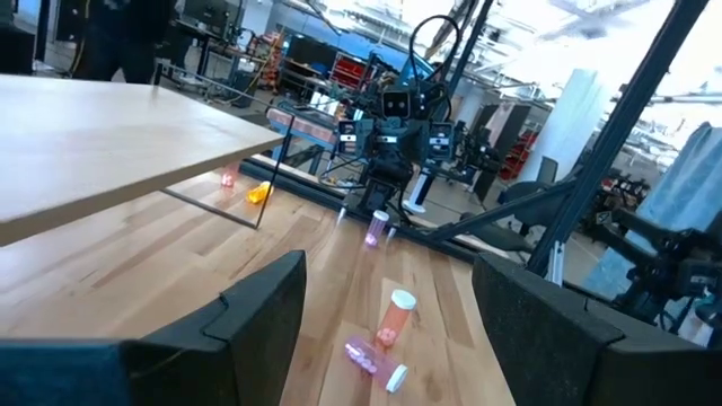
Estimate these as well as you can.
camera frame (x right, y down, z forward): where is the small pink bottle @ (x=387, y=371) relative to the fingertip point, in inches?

0.6, 5.9, 10.4

